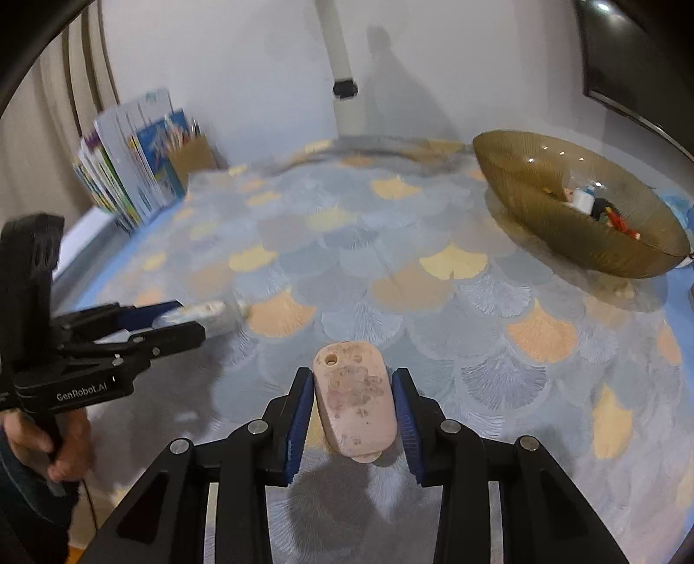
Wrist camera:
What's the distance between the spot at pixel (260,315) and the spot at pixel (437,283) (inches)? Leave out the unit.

5.3

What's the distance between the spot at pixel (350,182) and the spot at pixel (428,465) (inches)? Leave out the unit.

12.3

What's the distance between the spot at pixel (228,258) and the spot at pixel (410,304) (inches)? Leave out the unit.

7.8

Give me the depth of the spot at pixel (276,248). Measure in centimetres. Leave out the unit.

25.6

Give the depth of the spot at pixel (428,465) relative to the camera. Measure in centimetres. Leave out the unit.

6.7

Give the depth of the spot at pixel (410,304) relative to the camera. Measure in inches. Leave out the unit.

7.1

